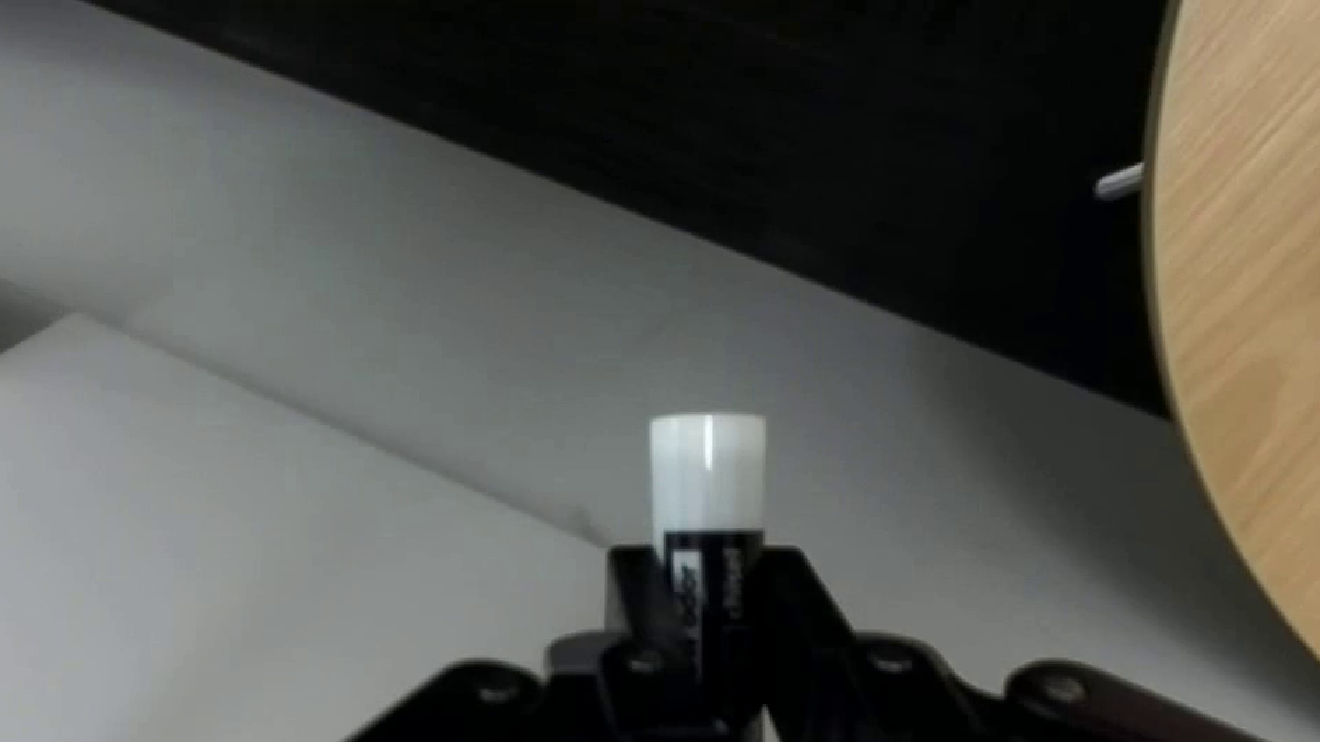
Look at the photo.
How long is the marker from one end to the other? Measure in m. Reply in plain English. The real-world length of the marker comes to approximately 0.041 m.
Tell me if the marker would slide into a 0.03 m opening without touching the sides. Write 1 for yes and 0 for no. 1
